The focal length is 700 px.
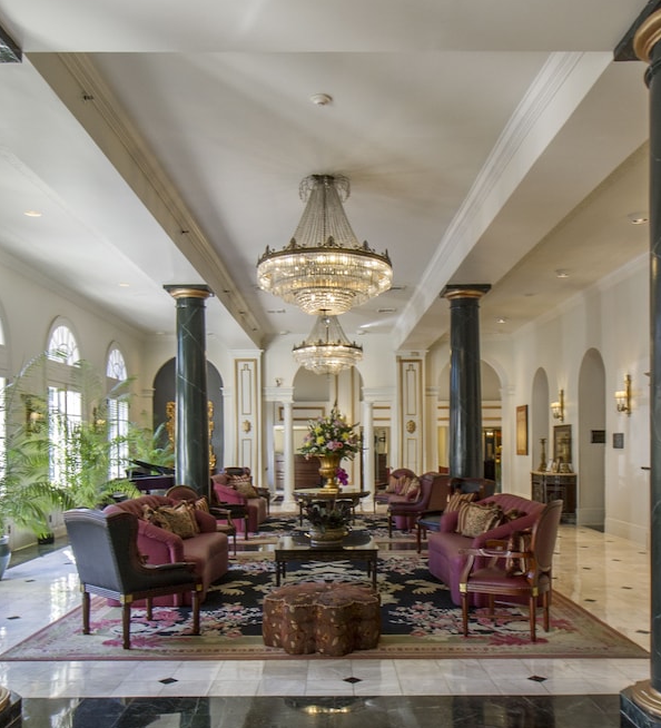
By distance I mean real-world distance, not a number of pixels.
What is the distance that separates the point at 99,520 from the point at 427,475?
6.24 metres

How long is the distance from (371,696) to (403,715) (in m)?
0.35

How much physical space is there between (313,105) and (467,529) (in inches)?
167

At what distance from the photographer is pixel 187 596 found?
637 cm

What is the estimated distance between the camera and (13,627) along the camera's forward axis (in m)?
5.67

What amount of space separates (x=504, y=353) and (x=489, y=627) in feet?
38.6

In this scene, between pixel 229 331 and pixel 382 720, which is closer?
pixel 382 720

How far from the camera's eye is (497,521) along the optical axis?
6394 millimetres

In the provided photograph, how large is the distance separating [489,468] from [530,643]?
45.9 ft

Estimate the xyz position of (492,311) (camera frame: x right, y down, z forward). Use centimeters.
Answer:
(324, -103, 1414)

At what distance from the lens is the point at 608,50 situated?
4.06m

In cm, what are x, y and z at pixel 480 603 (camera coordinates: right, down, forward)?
(135, 217, 615)

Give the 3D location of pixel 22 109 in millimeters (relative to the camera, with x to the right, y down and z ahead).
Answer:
(-1979, -1620, 4626)

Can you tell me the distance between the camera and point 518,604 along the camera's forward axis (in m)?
5.93

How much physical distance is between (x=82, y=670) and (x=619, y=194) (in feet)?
22.2

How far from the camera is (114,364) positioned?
50.1 feet

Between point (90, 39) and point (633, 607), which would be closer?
point (90, 39)

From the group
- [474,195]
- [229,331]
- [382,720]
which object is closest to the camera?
[382,720]

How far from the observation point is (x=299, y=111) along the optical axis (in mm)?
5644

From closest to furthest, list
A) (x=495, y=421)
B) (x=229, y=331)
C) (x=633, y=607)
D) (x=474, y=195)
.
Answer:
1. (x=633, y=607)
2. (x=474, y=195)
3. (x=229, y=331)
4. (x=495, y=421)

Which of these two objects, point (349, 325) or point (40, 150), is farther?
point (349, 325)

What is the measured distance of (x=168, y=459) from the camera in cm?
1413

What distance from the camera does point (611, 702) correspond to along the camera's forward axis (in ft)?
12.6
